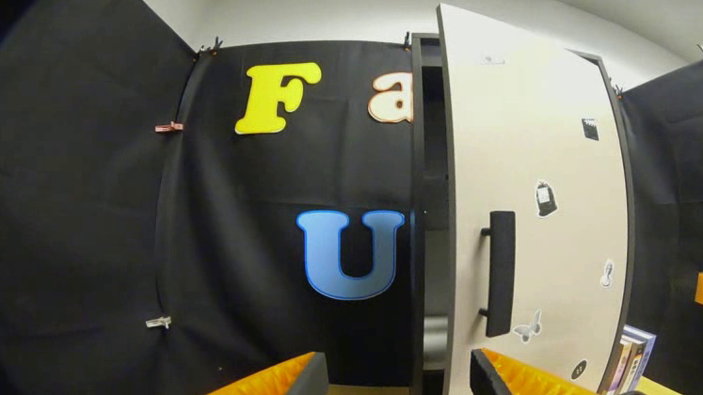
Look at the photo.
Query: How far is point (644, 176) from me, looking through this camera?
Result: 73.6 centimeters from the camera.
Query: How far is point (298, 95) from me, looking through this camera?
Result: 95.2 centimeters from the camera.
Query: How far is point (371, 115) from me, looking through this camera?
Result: 92.7 centimeters from the camera.
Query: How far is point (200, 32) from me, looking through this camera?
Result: 108.7 centimeters from the camera.
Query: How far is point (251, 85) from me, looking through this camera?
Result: 96.4 centimeters from the camera.
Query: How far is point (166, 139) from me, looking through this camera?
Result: 89.0 centimeters from the camera.
